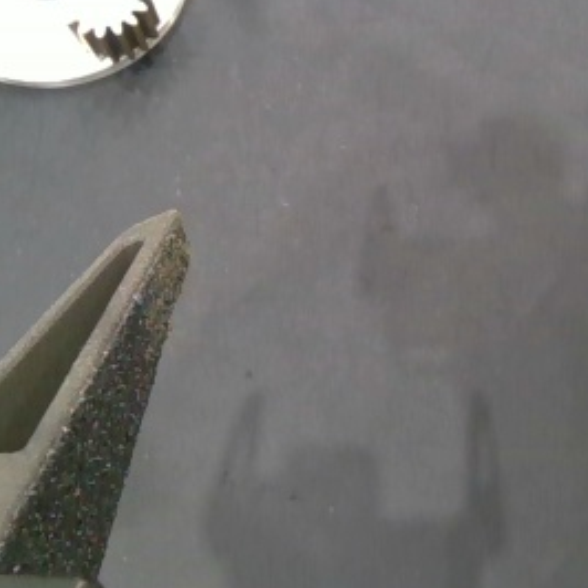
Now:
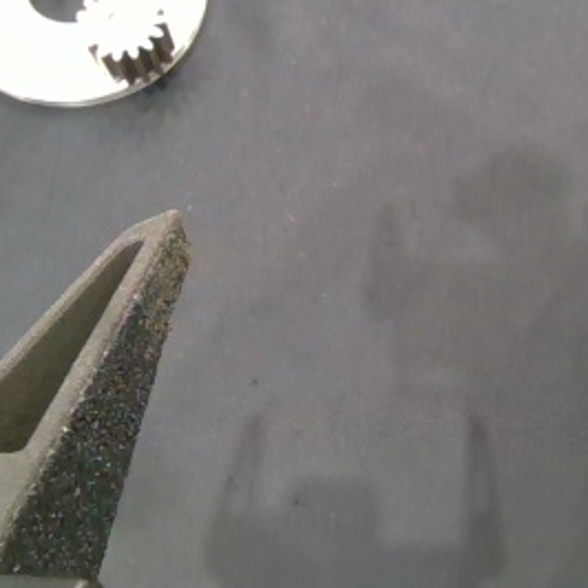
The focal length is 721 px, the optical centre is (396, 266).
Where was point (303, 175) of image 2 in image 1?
[296, 158]
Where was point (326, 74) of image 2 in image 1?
[318, 50]
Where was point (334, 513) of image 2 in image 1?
[332, 508]
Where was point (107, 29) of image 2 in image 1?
[87, 4]
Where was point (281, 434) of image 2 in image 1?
[277, 427]
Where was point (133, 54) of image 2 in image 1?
[117, 30]
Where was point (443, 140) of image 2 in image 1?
[441, 119]
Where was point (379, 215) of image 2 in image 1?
[375, 199]
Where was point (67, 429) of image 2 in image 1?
on the gripper
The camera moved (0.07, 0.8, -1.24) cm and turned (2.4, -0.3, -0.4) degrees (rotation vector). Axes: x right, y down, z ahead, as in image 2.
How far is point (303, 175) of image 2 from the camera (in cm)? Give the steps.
In image 1: (296, 158)
Lens distortion: small
Corrected for the turn = (296, 158) rotated by (-2.4, 0.3, 0.4) degrees = (301, 188)
Shift in y = 188 - 175 = 13 px
Pixels from centre = 188 - 266 = -78 px
Depth = (focal length * move down - pixels from centre * move ahead) / shift = (721 * 0.8 - (-78) * (-1.24)) / 13 = (576.8 - 96.72) / 13 = 480.08 / 13 = 36.9 cm
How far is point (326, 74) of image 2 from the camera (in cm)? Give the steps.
In image 1: (318, 50)
Lens distortion: small
Corrected for the turn = (318, 50) rotated by (-2.4, 0.3, 0.4) degrees = (324, 82)
Shift in y = 82 - 74 = 8 px, too small to triangulate
Depth by eye ~ 38.5 cm
